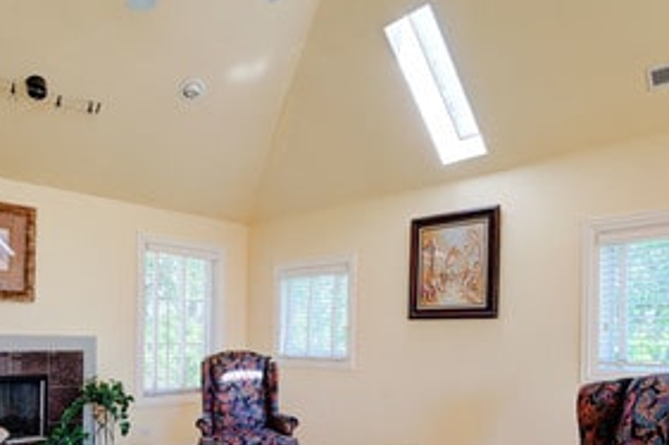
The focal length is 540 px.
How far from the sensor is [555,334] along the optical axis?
4006 millimetres

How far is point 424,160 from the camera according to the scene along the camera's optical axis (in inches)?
186

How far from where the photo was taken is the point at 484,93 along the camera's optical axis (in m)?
4.20

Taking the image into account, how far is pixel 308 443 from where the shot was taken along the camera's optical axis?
516 cm

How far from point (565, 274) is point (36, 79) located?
394 cm

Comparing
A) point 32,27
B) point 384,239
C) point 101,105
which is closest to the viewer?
point 32,27

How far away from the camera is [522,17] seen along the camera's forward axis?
148 inches

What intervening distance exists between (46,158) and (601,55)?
3.94 metres

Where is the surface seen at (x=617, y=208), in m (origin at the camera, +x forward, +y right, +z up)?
(3.95, 1.78, 0.01)

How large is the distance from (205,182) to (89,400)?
2336 millimetres

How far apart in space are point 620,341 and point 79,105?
4.15 m

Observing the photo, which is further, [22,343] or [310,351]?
[310,351]

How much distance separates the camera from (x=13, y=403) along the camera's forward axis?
3.97 m

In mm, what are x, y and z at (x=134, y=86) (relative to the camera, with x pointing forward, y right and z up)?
(4175, -1551, 973)

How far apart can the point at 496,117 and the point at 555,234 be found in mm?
925

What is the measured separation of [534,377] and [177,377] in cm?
330

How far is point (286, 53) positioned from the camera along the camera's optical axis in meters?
4.50

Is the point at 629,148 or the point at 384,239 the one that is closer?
the point at 629,148

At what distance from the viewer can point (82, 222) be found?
186 inches

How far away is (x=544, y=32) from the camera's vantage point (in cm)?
377

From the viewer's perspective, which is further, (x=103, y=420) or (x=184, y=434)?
(x=184, y=434)

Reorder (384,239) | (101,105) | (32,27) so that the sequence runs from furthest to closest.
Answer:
(384,239)
(101,105)
(32,27)

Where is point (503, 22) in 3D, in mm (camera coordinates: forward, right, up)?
(3816, 957, 1127)
